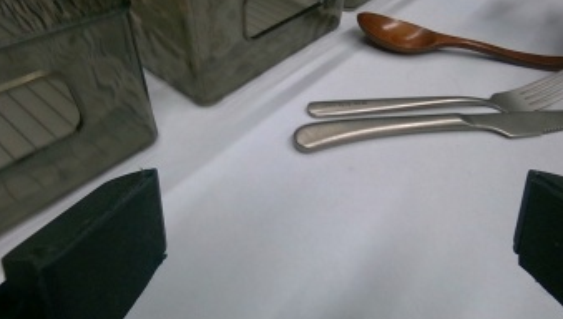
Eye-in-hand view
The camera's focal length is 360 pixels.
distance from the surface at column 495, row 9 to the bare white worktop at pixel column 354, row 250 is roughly 311 millimetres
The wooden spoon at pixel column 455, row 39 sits 273 millimetres from the camera.
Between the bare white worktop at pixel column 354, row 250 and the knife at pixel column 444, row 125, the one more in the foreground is the bare white worktop.
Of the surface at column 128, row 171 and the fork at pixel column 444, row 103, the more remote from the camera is the fork at pixel column 444, row 103.
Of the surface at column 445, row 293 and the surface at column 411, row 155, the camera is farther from the surface at column 411, row 155.
